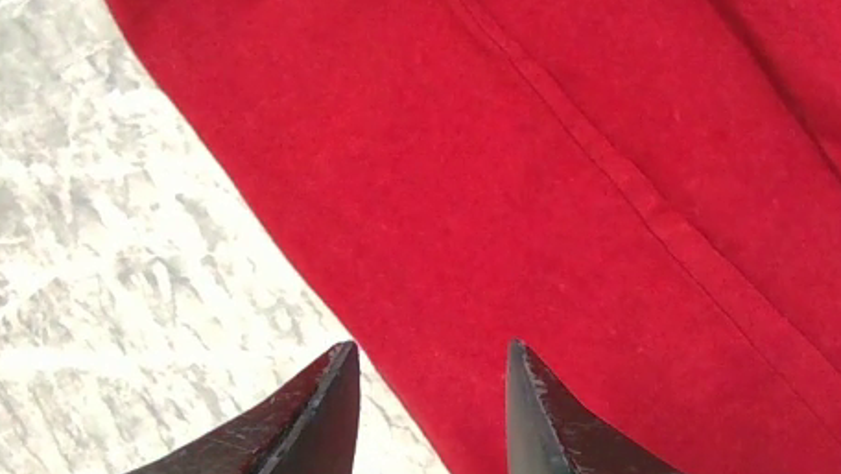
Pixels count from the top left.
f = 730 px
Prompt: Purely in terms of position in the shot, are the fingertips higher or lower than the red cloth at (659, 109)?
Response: lower

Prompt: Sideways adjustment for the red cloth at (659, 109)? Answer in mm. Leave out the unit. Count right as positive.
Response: +73

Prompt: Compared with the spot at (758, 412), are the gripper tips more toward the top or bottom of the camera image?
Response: top

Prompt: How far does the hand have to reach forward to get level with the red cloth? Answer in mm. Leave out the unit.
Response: 117

